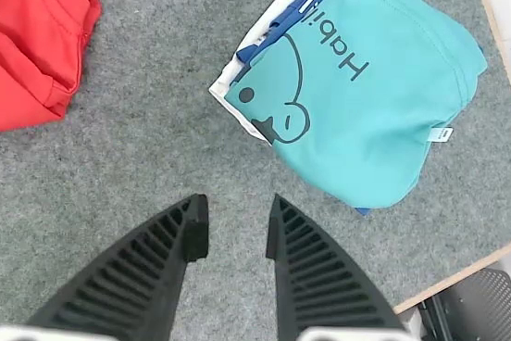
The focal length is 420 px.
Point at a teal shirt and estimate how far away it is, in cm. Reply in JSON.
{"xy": [348, 94], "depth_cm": 29.7}
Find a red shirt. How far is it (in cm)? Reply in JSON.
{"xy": [17, 5], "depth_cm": 25.8}
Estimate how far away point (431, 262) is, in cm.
36.8
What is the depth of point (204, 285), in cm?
30.2
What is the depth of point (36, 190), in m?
0.28
